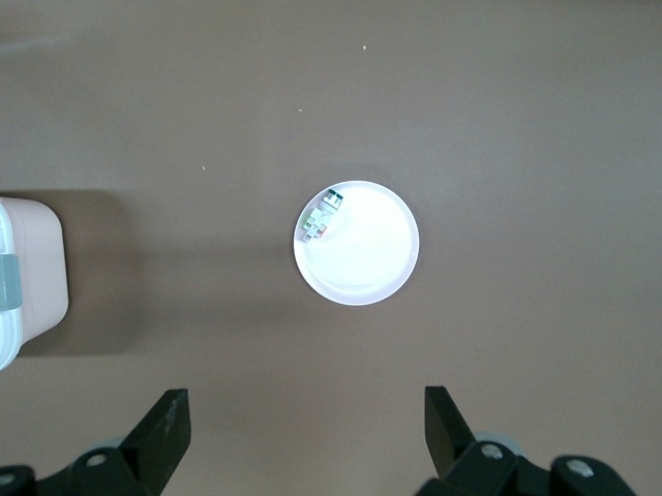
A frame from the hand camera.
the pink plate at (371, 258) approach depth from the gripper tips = 44.3 cm
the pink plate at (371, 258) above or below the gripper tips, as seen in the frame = above
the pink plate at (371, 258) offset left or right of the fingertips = right: 7.3 cm
